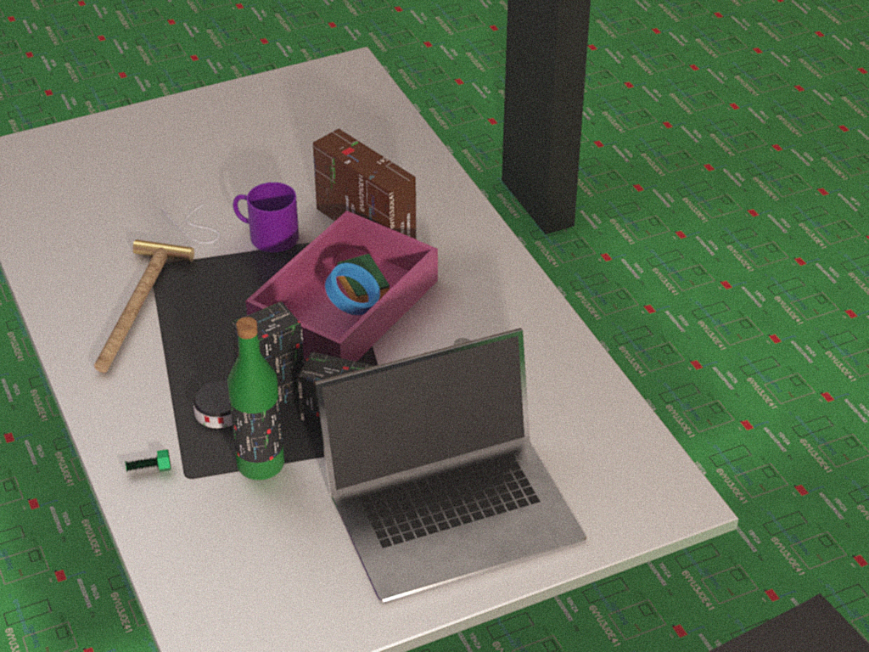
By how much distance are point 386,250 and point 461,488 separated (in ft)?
1.920

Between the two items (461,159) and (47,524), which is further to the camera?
(461,159)

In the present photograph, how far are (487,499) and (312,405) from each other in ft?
1.100

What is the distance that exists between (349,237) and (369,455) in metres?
0.599

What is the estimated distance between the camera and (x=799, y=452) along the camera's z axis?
3550 mm

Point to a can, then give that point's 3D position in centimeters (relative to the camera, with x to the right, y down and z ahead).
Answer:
[213, 405], at (-36.3, 13.0, 273.0)

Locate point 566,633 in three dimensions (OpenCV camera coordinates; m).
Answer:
(0.253, 0.590, 3.192)

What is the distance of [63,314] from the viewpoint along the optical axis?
2953 millimetres

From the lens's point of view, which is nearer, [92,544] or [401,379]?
[401,379]

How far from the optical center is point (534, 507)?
8.523ft

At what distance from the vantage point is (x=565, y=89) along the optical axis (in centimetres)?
382.4

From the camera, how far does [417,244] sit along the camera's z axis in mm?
2982

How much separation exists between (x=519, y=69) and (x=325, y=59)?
58.5 cm

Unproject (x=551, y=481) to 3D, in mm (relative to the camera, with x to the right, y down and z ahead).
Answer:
(185, 247, 2638)

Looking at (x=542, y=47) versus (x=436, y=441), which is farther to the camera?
(x=542, y=47)

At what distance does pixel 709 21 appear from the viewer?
4.834 meters

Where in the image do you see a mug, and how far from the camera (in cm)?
[271,216], 302.2 cm

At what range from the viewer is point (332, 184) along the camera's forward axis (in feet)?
10.150

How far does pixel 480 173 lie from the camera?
4.286 m
